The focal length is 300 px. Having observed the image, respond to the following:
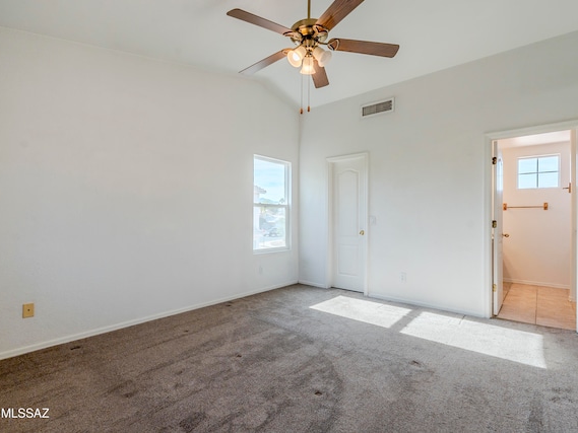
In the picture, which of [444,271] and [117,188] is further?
[444,271]

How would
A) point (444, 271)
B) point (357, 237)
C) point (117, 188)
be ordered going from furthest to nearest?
point (357, 237), point (444, 271), point (117, 188)

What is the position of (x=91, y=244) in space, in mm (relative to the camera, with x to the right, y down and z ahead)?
(-2000, 288, 2991)

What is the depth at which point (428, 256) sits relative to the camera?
154 inches

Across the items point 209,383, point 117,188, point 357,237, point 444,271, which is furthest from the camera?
point 357,237

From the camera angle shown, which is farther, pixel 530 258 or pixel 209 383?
pixel 530 258

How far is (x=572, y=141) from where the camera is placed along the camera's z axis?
3.62m

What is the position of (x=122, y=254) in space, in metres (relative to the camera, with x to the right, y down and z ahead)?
(-1.81, 0.41, 3.20)

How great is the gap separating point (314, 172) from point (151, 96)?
106 inches

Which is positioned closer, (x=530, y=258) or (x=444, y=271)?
(x=444, y=271)

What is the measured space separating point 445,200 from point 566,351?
185 cm

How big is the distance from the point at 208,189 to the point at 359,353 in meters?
2.67

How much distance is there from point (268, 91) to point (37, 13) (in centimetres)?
292

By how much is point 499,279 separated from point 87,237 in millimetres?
4748

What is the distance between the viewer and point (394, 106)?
414cm

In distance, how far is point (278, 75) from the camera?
14.1ft

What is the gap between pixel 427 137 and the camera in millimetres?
3896

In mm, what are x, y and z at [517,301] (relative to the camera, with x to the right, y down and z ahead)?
(3217, 1201, 4228)

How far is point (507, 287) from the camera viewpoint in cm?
513

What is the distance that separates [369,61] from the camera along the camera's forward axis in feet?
12.4

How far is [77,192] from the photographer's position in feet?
9.49

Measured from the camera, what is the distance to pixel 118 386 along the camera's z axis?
210 cm

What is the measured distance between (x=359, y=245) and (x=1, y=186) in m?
4.23
